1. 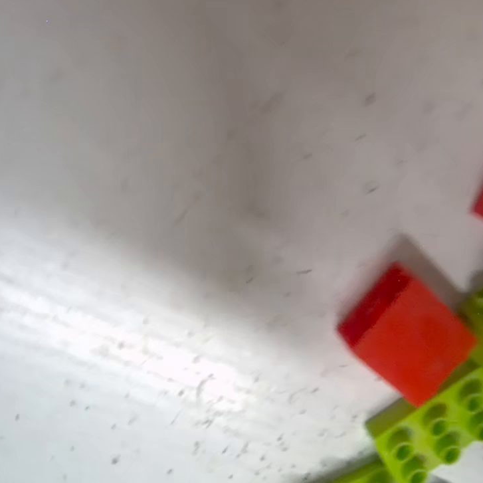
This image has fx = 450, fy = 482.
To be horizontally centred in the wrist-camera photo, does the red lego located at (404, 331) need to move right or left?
Left
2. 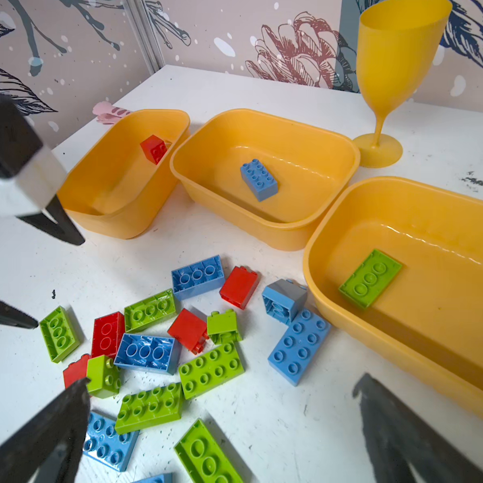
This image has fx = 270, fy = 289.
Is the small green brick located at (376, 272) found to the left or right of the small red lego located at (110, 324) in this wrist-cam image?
Right
